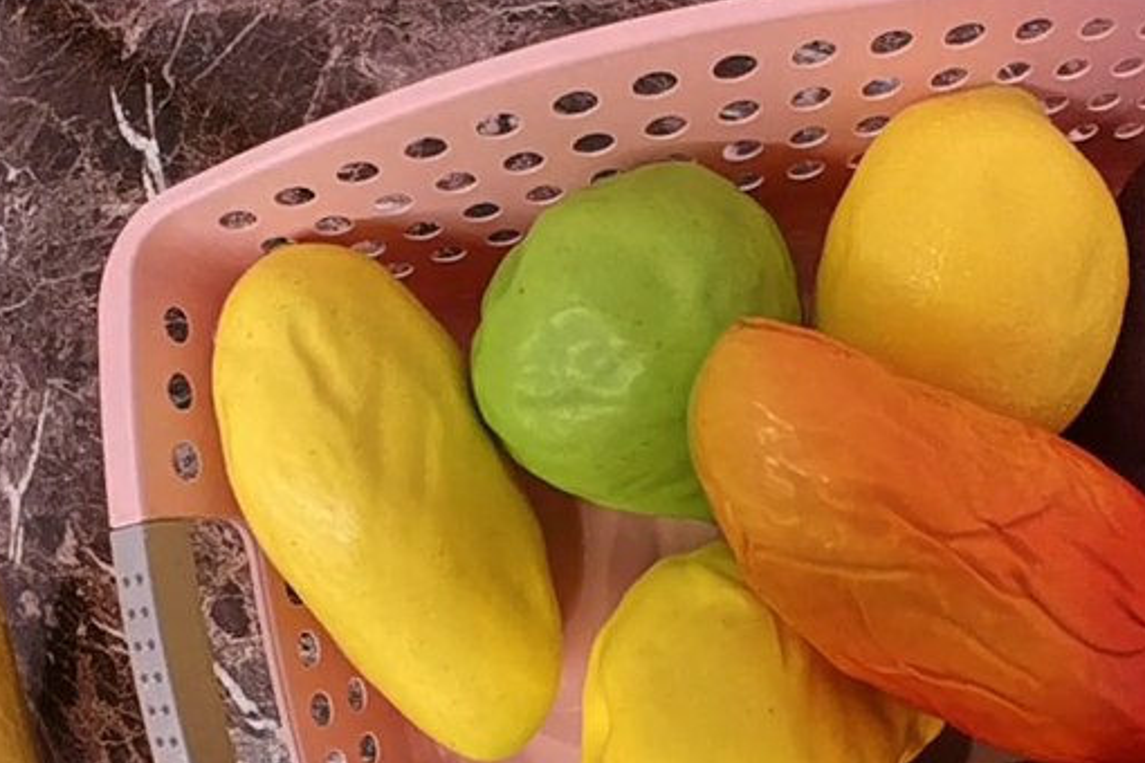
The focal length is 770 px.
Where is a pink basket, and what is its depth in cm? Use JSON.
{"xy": [771, 88], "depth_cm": 13.2}
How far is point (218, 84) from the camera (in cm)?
21.9
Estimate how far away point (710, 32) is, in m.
0.113
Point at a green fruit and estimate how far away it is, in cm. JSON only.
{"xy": [607, 313], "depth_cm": 12.5}
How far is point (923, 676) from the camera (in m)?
0.109
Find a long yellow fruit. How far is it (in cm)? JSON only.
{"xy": [371, 485], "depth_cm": 13.1}
